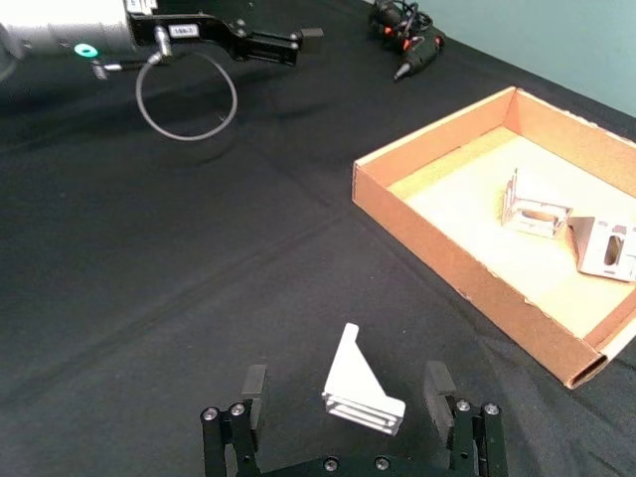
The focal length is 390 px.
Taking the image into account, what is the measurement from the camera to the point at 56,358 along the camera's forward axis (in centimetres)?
23.9

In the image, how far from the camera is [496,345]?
24.3 centimetres

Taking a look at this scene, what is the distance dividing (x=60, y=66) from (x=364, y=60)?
383 millimetres

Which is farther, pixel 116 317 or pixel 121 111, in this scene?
pixel 121 111

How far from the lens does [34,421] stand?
8.46 inches

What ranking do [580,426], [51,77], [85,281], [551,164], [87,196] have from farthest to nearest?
[51,77] > [551,164] > [87,196] > [85,281] > [580,426]

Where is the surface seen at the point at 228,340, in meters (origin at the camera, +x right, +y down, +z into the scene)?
(-0.056, 0.064, 0.246)

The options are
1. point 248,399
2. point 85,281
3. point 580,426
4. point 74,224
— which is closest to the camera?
point 248,399

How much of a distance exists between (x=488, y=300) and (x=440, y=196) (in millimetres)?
112

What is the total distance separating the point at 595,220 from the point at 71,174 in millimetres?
428

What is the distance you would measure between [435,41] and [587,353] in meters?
0.42

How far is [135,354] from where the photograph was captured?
0.24 metres

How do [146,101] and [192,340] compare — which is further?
[146,101]

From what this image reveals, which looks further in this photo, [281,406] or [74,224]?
[74,224]

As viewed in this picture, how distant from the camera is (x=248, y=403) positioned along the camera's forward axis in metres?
0.14

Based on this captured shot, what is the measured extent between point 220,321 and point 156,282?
0.06 meters

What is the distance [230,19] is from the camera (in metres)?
0.30

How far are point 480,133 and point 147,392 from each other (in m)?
0.36

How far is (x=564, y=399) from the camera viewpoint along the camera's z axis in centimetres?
22.1

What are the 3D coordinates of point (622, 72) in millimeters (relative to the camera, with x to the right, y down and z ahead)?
(492, -270, 625)

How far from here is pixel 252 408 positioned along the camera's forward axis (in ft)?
0.46

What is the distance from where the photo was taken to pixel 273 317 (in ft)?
0.84

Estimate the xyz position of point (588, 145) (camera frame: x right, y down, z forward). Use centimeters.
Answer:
(23.8, -8.3, 34.0)
